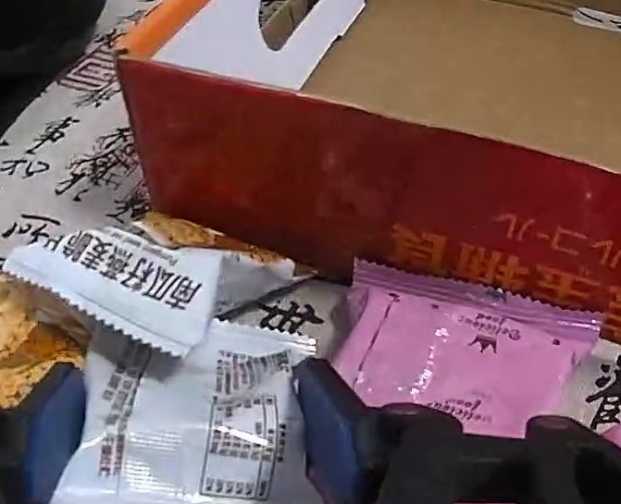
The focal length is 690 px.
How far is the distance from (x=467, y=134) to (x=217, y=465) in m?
0.091

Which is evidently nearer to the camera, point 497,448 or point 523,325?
point 497,448

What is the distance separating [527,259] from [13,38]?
25.0cm

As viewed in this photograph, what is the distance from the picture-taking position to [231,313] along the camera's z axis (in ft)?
0.687

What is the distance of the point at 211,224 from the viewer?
224 millimetres

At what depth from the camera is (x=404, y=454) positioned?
85 millimetres

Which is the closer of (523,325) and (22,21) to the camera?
(523,325)

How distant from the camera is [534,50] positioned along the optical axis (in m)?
0.311

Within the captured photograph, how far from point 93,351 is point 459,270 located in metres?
0.103

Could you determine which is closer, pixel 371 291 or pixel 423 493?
pixel 423 493

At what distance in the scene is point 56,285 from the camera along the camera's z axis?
0.149 metres

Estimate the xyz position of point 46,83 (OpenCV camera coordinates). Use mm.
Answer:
(-124, -80, 303)

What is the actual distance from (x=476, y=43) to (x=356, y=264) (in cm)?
16.8

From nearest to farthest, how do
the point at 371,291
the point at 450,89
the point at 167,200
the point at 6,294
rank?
the point at 6,294
the point at 371,291
the point at 167,200
the point at 450,89

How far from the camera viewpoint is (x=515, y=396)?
165mm

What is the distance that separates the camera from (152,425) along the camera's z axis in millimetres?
126

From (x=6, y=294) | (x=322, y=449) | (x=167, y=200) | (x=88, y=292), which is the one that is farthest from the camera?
(x=167, y=200)

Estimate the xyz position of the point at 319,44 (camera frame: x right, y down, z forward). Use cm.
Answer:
(0.6, -9.1, 29.6)

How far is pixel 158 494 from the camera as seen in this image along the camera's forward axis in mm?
119

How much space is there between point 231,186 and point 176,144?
21 millimetres

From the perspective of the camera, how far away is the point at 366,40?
31.7cm

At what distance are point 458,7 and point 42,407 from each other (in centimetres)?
30.8

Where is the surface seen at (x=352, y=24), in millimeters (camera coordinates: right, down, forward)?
(23, -112, 328)
